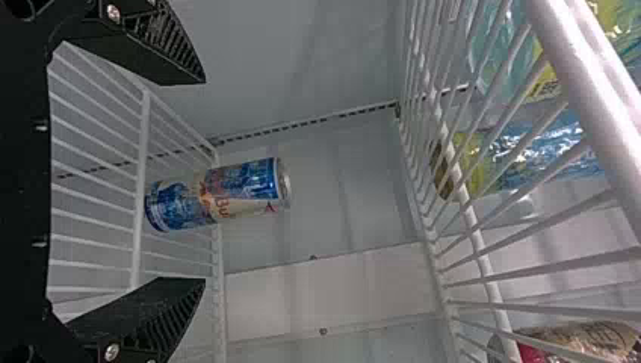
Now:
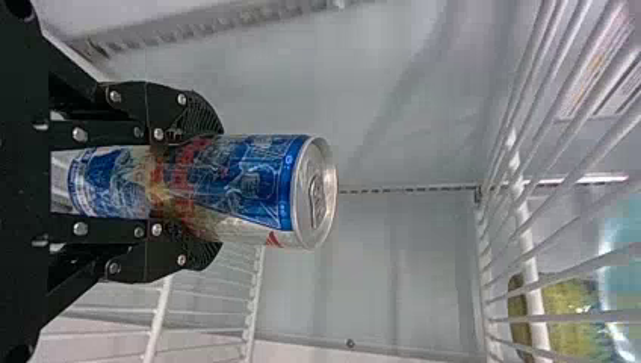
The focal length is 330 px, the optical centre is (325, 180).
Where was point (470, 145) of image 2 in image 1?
[385, 59]
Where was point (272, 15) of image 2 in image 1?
out of view
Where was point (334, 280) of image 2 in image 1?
[290, 211]
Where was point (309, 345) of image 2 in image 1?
[277, 268]
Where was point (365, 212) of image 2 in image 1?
[307, 148]
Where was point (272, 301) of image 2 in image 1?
[235, 243]
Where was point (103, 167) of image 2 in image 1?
moved
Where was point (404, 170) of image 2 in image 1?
[335, 95]
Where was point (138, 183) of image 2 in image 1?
moved
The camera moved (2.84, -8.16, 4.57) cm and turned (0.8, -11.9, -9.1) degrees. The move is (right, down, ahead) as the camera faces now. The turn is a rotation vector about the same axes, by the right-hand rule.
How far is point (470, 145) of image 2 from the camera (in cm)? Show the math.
In image 1: (385, 59)
Lens distortion: small
Corrected for the turn = (385, 59) rotated by (-0.8, 11.9, 9.1) degrees = (479, 73)
Shift in y = 73 - 145 = -72 px
Pixels from centre = 73 - 180 = -107 px
Depth = (focal length * move down - pixels from centre * move ahead) / shift = (330 * (-8.16) - (-107) * 4.57) / (-72) = (-2692.8 - (-488.99)) / (-72) = -2203.81 / (-72) = 30.6 cm
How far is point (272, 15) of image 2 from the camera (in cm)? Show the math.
In image 1: out of view, so can't triangulate
Estimated depth ~ 18.3 cm
